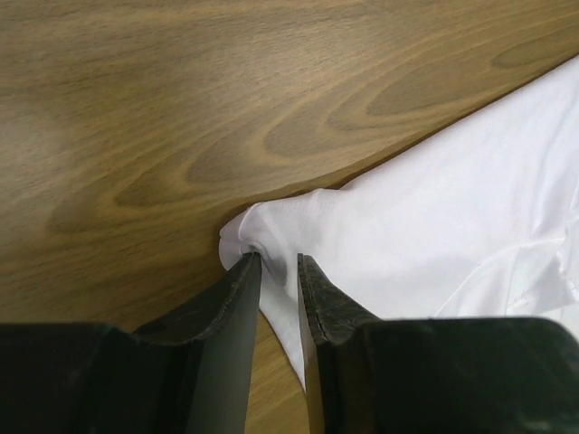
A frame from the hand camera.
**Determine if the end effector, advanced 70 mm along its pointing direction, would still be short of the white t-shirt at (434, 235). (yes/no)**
No

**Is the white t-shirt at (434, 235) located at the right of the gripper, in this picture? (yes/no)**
Yes

